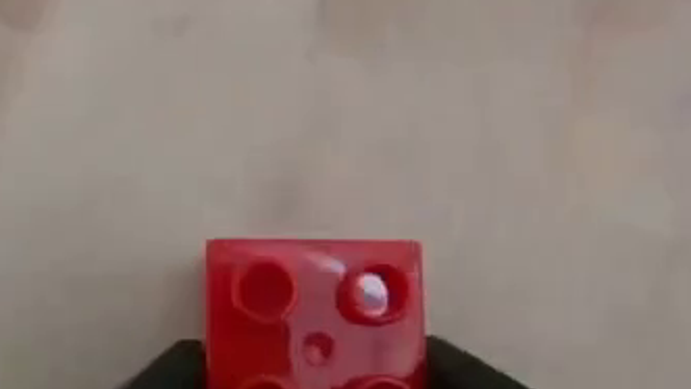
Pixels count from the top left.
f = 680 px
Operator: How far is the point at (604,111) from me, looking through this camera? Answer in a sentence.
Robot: In camera coordinates, the point at (604,111) has a depth of 0.132 m.
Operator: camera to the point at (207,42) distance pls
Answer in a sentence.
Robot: From the lens, the point at (207,42) is about 0.113 m away.
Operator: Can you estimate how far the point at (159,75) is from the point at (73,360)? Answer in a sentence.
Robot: A straight line from the point at (73,360) to the point at (159,75) would be 0.048 m long.
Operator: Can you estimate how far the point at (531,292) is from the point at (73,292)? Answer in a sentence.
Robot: The 3D distance between the point at (73,292) and the point at (531,292) comes to 0.076 m.
